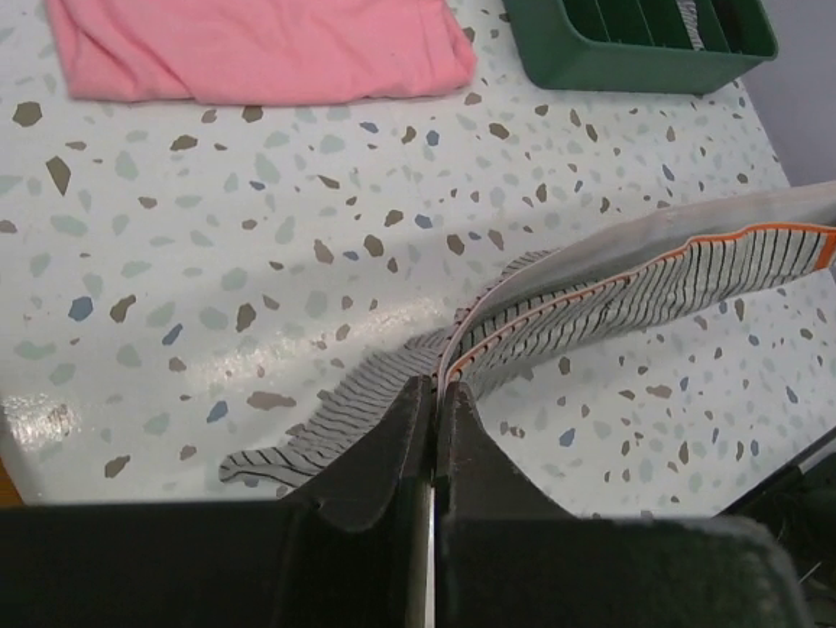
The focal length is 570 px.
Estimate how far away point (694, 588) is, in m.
0.031
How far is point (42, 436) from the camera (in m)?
0.320
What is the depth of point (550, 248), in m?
0.517
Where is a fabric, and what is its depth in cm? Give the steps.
Position in the image: (237, 23)
Opposite edges: (52, 24), (457, 24)
Apparent span = 457 - 52 = 405 px
Real span ≈ 31.4 cm
Depth = focal length · real span / apparent span = 570 · 31.4 / 405 = 44.2 cm
